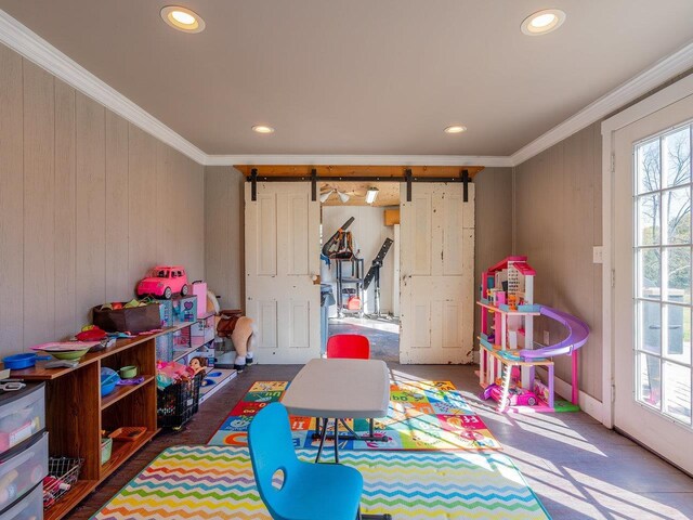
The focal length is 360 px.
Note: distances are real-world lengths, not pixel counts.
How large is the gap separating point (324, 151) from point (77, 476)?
3.51m

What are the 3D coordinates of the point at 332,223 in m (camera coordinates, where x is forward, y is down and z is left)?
(8.06, -0.82, 0.31)

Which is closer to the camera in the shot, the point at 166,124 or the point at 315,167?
the point at 166,124

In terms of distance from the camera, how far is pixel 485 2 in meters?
1.72

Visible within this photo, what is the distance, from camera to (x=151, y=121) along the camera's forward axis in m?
3.19

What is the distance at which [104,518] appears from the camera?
182cm

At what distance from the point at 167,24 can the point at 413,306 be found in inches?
142

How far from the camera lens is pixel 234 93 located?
2.68 meters

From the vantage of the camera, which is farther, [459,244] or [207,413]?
[459,244]

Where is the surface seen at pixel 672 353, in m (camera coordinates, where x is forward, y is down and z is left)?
(2.29, 0.60, -2.10)

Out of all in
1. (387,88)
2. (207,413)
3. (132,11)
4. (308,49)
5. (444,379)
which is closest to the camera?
(132,11)

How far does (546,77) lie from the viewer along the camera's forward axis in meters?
2.45

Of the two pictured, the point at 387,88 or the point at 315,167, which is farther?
the point at 315,167

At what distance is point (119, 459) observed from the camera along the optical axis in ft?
7.35

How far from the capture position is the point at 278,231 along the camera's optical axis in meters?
4.45

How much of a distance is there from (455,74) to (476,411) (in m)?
2.69

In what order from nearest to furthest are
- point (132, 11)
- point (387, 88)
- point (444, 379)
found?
point (132, 11) < point (387, 88) < point (444, 379)

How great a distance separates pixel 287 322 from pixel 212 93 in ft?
8.88

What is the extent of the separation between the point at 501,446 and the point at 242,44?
3121 mm

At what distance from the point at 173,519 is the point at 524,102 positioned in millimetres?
3628

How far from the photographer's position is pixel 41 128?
2.13 metres

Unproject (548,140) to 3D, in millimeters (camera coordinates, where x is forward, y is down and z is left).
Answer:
(3611, -1215, -2050)

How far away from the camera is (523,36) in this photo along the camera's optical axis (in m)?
1.98
